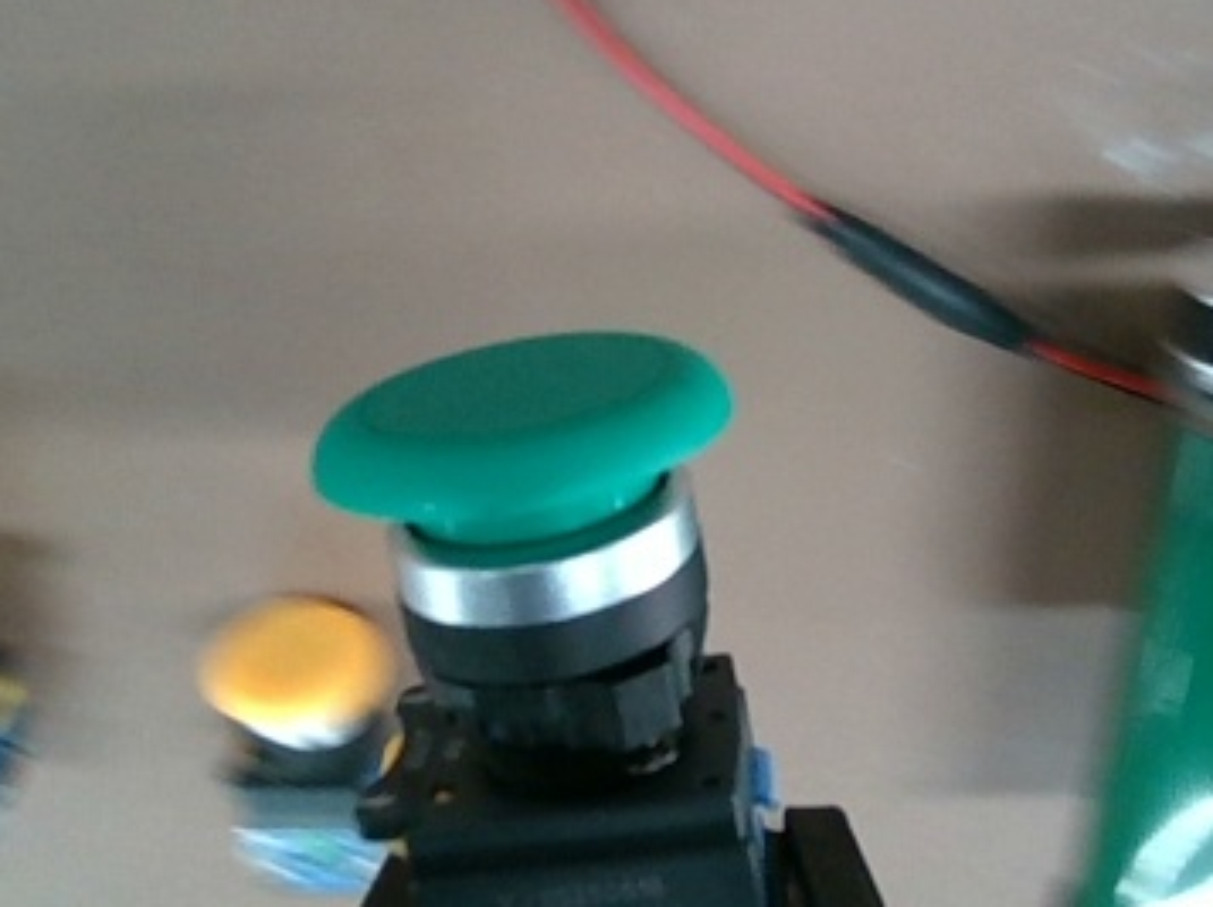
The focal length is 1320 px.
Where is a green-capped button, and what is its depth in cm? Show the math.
Pixel: (528, 439)
Edge pixels: (318, 482), (727, 400)
Span in the image = sqrt((727 - 318)^2 + (482 - 400)^2) = 417 px
Physical span ≈ 3.7 cm
Depth = focal length * physical span / span in the image = 1320 * 3.7 / 417 = 11.7 cm
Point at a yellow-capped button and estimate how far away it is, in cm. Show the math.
Pixel: (304, 670)
Edge pixels: (222, 630), (377, 708)
Span in the image = sqrt((377 - 222)^2 + (708 - 630)^2) = 174 px
Physical span ≈ 4.2 cm
Depth = focal length * physical span / span in the image = 1320 * 4.2 / 174 = 31.9 cm
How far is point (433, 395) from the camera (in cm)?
12.5
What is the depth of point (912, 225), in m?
0.285
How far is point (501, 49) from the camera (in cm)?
26.1
